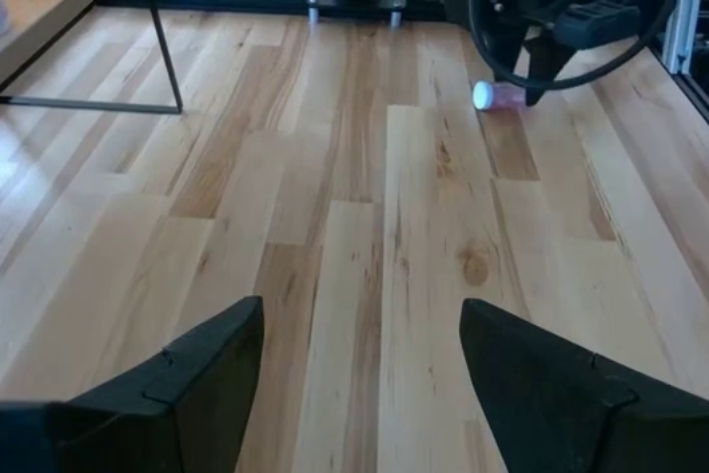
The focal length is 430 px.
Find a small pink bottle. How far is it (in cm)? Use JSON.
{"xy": [496, 95], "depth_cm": 42.0}
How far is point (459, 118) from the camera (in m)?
0.425
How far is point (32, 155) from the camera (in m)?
0.384
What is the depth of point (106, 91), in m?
0.451
